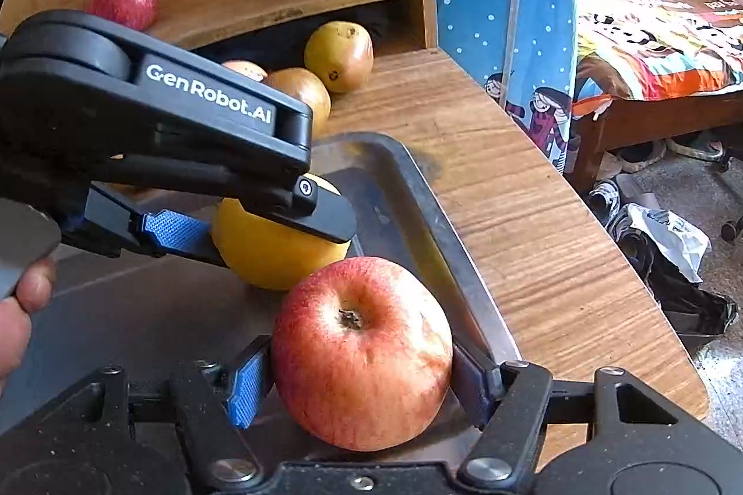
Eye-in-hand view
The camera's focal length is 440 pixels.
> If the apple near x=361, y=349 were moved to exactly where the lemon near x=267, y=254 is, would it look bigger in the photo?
no
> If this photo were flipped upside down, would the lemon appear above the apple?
no
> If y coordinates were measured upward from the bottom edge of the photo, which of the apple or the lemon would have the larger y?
the lemon
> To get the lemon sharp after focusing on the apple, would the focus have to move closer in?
no
